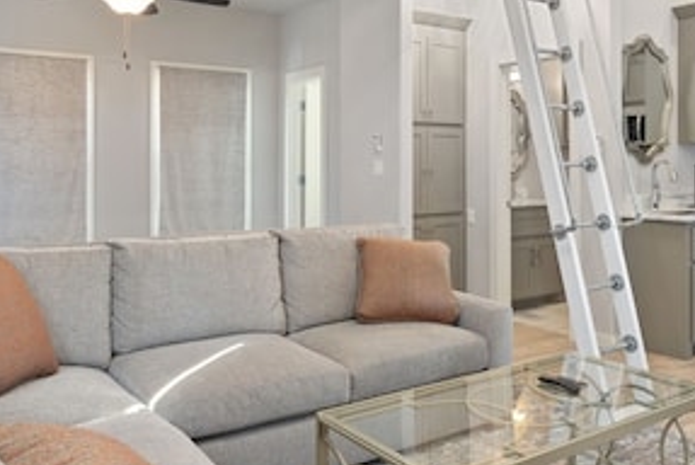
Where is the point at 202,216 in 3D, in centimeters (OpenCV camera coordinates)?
(-130, -17, 650)

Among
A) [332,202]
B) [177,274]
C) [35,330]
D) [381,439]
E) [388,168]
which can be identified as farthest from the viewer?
[332,202]

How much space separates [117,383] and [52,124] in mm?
3812

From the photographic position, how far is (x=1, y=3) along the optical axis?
217 inches

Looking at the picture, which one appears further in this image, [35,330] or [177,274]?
[177,274]

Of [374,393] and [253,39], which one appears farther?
[253,39]

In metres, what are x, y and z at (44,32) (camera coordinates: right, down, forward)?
(-2.42, -1.63, 5.69)

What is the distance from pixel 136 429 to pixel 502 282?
13.2 feet

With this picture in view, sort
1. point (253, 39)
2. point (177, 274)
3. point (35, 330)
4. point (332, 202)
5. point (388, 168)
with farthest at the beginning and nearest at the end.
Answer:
1. point (253, 39)
2. point (332, 202)
3. point (388, 168)
4. point (177, 274)
5. point (35, 330)

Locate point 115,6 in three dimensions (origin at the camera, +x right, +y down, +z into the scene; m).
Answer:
(-1.40, -1.39, 4.25)

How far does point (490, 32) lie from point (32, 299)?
429cm

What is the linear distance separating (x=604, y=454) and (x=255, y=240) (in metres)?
1.68

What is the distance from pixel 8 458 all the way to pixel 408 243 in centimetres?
249

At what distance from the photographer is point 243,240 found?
3.17m

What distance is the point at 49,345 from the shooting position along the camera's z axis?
2.58 meters

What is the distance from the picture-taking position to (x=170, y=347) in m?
2.87

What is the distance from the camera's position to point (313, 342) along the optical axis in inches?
119

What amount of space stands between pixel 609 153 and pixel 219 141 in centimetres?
352

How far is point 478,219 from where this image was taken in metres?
5.70

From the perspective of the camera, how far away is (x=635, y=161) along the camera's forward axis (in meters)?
5.00

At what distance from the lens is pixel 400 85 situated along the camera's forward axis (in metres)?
4.60

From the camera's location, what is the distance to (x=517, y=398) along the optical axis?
2.33m

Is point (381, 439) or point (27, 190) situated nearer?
point (381, 439)
